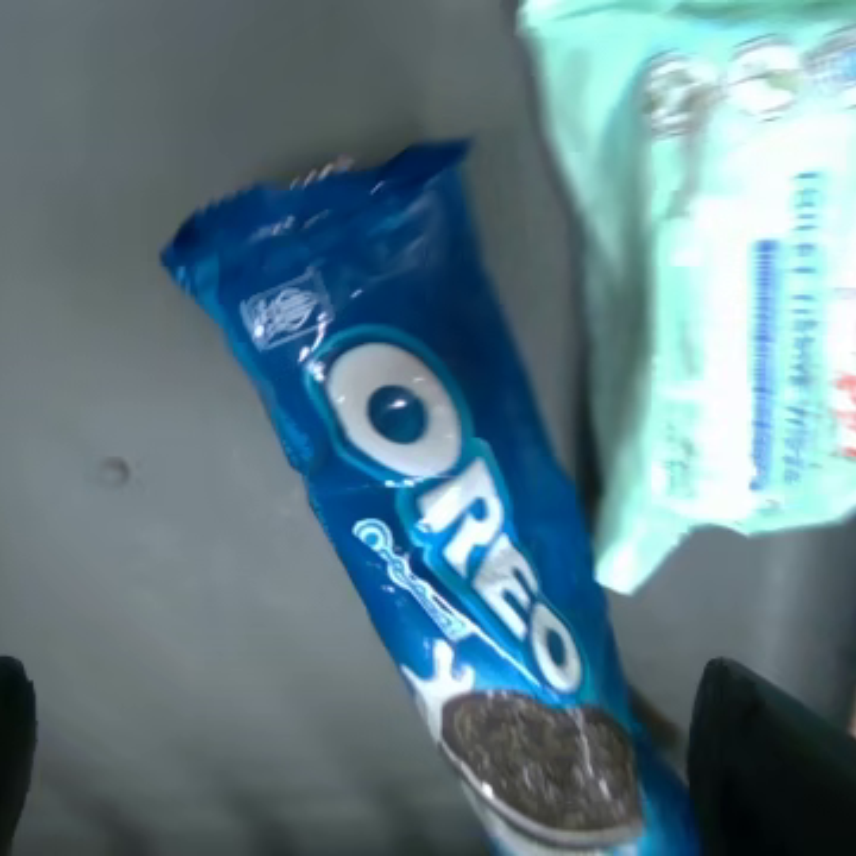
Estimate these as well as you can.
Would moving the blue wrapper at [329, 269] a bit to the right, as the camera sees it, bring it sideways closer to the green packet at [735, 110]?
Yes.
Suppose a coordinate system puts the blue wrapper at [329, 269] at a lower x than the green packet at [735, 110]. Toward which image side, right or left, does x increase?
Right.
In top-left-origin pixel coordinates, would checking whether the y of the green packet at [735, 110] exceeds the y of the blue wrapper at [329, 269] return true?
No.
